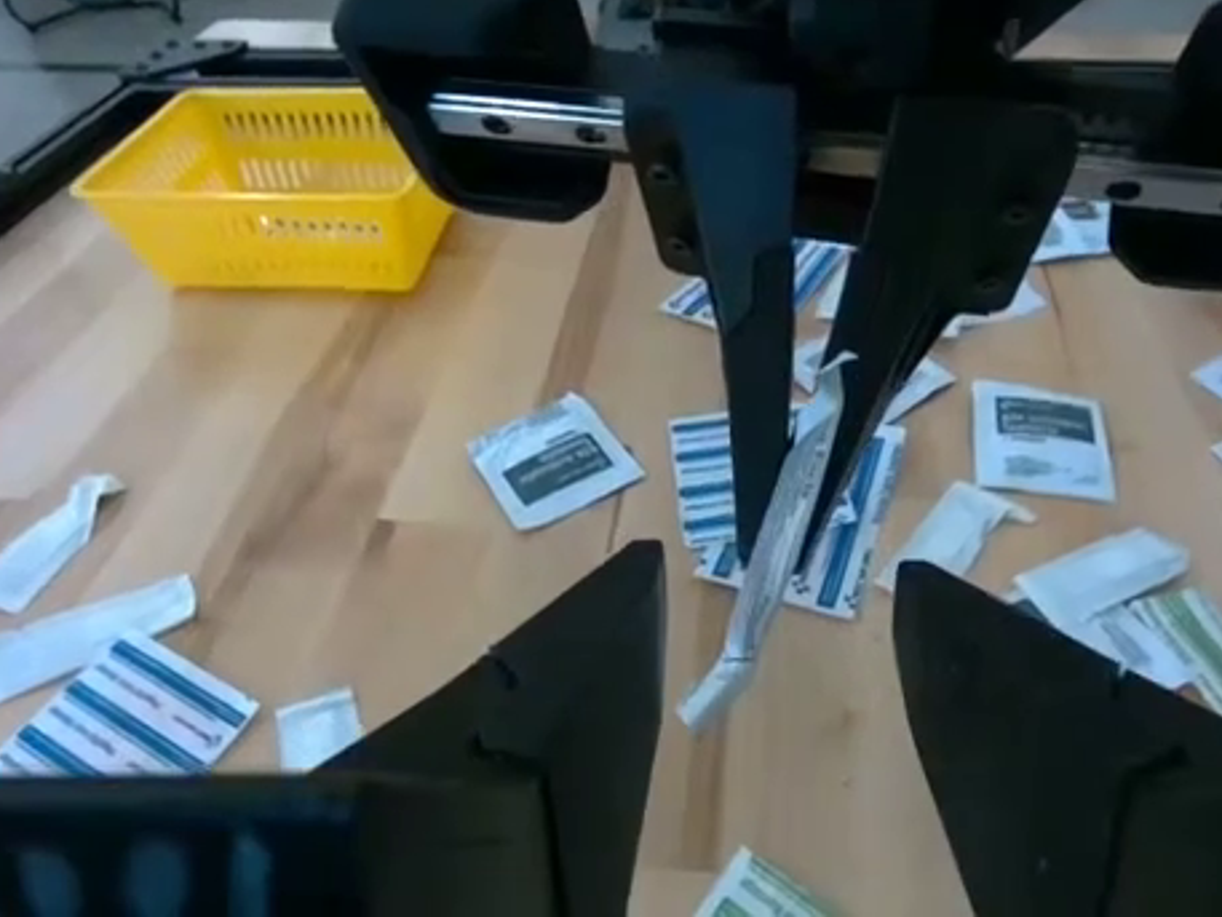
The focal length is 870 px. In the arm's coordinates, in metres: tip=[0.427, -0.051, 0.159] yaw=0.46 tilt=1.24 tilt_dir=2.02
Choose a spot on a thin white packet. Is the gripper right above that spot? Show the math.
Thin white packet: pixel (30, 560)
Where the gripper would land: below the picture
Gap right in the picture ≈ -0.238 m
Gap up in the picture ≈ 0.132 m
Picture right, in the arm's axes = (cos(yaw), sin(yaw)) = (cos(0.46), sin(0.46)) = (0.896, 0.444)
Picture up, in the arm's axes = (-sin(yaw), cos(yaw)) = (-0.444, 0.896)
Move = gap right · picture right + gap up · picture up = -0.238 · (0.896, 0.444) + 0.132 · (-0.444, 0.896) = (-0.272, 0.013) m
Target = tip + move = (0.427, -0.051) + (-0.272, 0.013) = (0.155, -0.038) m
Length of the move = √((-0.272)² + 0.013²) = 0.272 m
Lined up (within 0.02 m)? 0.272 ≥ 0.02, so no
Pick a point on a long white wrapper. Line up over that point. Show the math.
Long white wrapper: pixel (30, 653)
Where the gripper would land: below the picture
Gap right in the picture ≈ -0.213 m
Gap up in the picture ≈ 0.091 m
Picture right, in the arm's axes = (cos(yaw), sin(yaw)) = (cos(0.46), sin(0.46)) = (0.896, 0.444)
Picture up, in the arm's axes = (-sin(yaw), cos(yaw)) = (-0.444, 0.896)
Move = gap right · picture right + gap up · picture up = -0.213 · (0.896, 0.444) + 0.091 · (-0.444, 0.896) = (-0.231, -0.013) m
Target = tip + move = (0.427, -0.051) + (-0.231, -0.013) = (0.196, -0.064) m
Length of the move = √((-0.231)² + (-0.013)²) = 0.231 m
Lined up already (within 0.02 m)? 0.231 ≥ 0.02, so no
